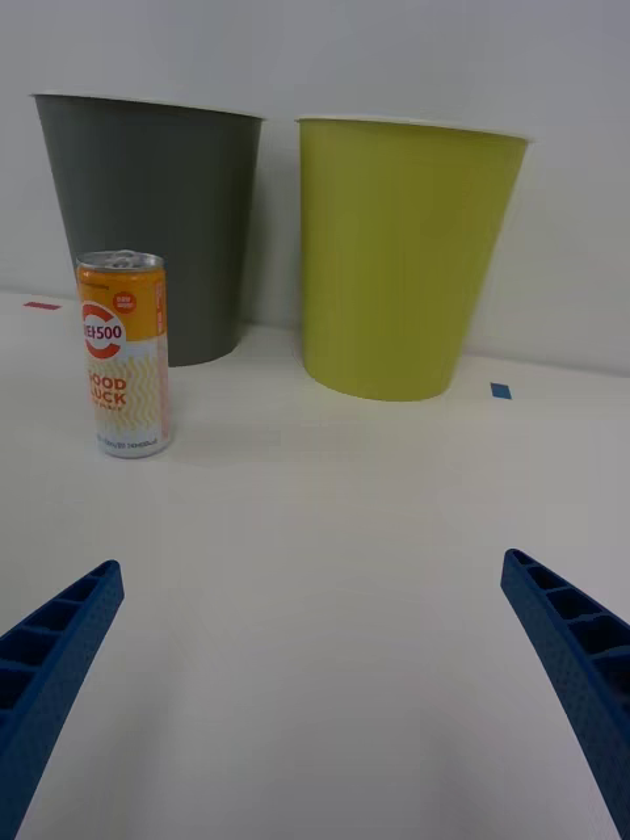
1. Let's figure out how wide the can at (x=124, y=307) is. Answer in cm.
Looks like 5.0 cm.
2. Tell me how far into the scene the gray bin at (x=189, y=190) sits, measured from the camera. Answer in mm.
It's about 437 mm away.
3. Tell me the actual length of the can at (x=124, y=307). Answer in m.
around 0.138 m
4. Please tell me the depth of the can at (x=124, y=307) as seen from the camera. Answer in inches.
About 12.2 in.
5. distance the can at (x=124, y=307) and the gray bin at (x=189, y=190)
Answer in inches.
Best guess: 7.1 in.
